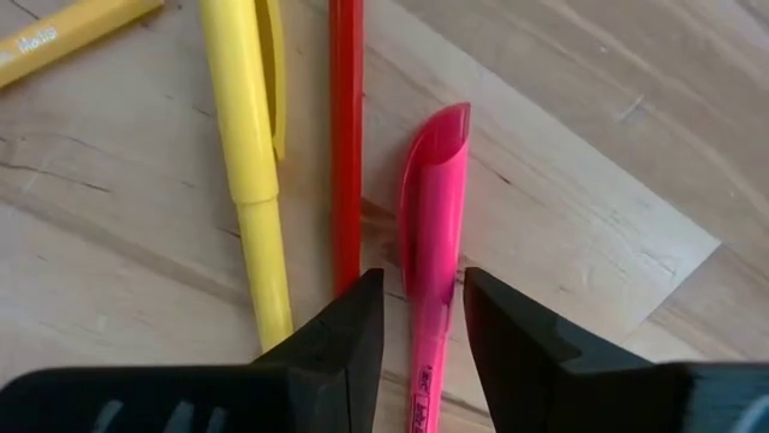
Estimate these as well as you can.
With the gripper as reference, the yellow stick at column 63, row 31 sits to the left.
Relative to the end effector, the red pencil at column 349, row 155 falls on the left.
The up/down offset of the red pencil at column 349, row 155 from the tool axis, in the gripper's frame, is 36 mm up.
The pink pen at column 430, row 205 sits 24 mm from the gripper's fingertips.
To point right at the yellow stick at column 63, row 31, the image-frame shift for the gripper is up.
